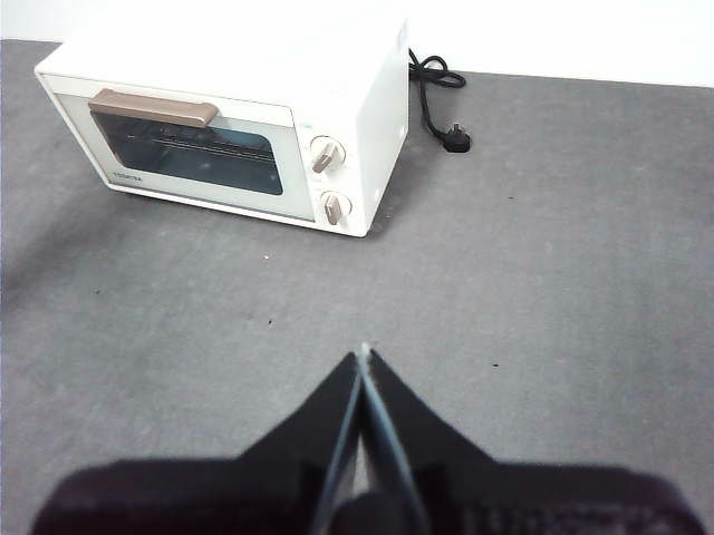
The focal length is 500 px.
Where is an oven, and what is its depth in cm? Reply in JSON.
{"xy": [229, 124], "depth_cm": 51.3}
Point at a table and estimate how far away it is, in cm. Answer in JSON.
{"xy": [536, 290], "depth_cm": 56.7}
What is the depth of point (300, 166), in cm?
52.9
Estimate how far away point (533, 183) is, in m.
0.670
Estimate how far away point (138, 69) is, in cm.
51.6
